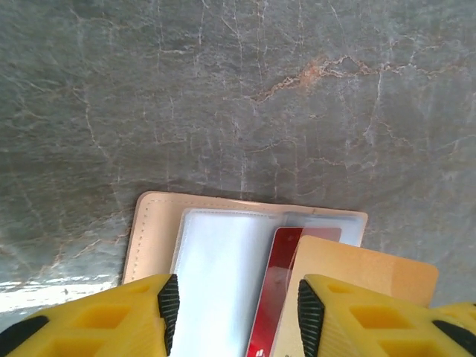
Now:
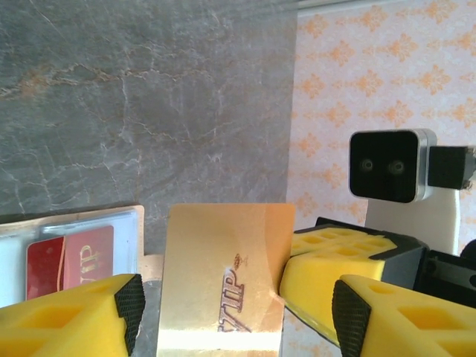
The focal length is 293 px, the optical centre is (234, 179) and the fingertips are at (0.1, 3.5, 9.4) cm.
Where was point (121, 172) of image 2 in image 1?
[356, 174]
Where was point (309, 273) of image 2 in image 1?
out of view
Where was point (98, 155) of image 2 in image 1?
[342, 152]
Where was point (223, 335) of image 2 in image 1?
out of view
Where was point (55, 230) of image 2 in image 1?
[296, 219]
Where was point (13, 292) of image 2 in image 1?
[258, 268]
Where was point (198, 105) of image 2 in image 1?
[446, 110]
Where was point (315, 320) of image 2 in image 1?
out of view
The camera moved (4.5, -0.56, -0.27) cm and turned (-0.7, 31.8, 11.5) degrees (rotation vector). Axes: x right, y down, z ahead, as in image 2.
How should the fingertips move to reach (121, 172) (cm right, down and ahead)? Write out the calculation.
Match in image 1: (356, 174)
Lens distortion: small
Without the rotation = (356, 174) rotated by (0.7, -31.8, -11.5) degrees = (184, 164)
Disparity in x = 184 - 121 = 63 px
Pixels from centre = 184 - 234 = -50 px
Depth = (focal length × move right - pixels from centre × move ahead) / disparity = (293 × 4.5 - (-50) × (-0.27)) / 63 = (1318.5 - 13.5) / 63 = 1305 / 63 = 20.7 cm
Right of the camera = (x - centre x) × depth / focal length = (121 - 234) × 20.7 / 293 = -8.0 cm
Down from the camera = (y - centre y) × depth / focal length = (172 - 179) × 20.7 / 293 = -0.5 cm
From the fingertips = (right, down, depth) - fingertips = (-8.0, -0.5, 20.7) - (0.1, 3.5, 9.4) = (-8.1, -4.0, 11.3) cm
Between the fingers? no
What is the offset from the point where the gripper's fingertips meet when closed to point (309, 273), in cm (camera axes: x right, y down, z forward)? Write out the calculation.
Match in image 1: out of view, so can't triangulate
Estimated depth ≈ 11.1 cm
Right of the camera = (x - centre x) × depth / focal length = (309 - 234) × 11.1 / 293 = 2.8 cm
Down from the camera = (y - centre y) × depth / focal length = (273 - 179) × 11.1 / 293 = 3.6 cm
From the fingertips = (right, down, depth) - fingertips = (2.8, 3.6, 11.1) - (0.1, 3.5, 9.4) = (2.7, 0.1, 1.7) cm
Between the fingers? no
